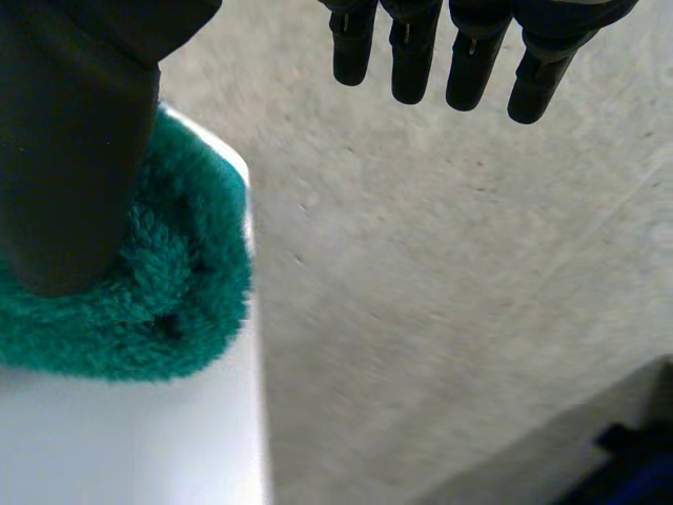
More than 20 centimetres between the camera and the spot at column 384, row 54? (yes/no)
Yes

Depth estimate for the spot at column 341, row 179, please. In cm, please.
Approx. 55.3 centimetres

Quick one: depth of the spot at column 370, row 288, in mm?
Approx. 651 millimetres

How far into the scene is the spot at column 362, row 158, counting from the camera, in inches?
Approx. 21.4 inches

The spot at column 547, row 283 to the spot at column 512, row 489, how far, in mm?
Approx. 649 millimetres

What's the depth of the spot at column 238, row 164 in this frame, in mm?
Approx. 461 millimetres

